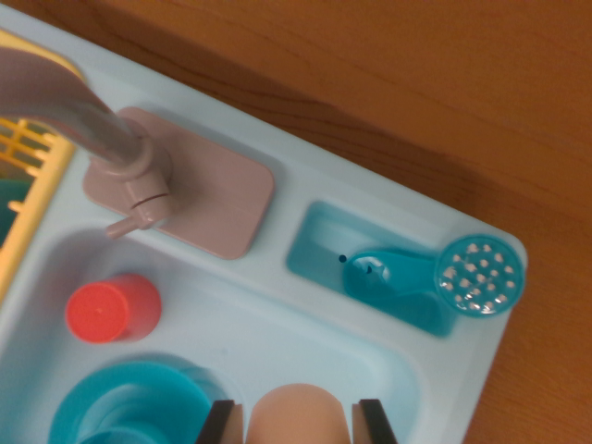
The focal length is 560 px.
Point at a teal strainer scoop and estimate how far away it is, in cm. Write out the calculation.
Location: (444, 277)
Edge pixels: (344, 275), (524, 275)
Size in the image = 524 - 344 = 180 px
Physical size ~ 9.8 cm
Depth = focal length * physical size / size in the image = 560 * 9.8 / 180 = 30.5 cm
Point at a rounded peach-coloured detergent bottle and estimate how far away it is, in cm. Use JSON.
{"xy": [298, 416], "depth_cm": 14.7}
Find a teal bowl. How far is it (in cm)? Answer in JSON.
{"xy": [129, 407], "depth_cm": 32.2}
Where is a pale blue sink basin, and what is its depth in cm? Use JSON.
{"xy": [277, 324], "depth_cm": 34.3}
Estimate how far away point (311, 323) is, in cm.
34.3
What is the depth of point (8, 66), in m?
0.14
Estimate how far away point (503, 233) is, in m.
0.29
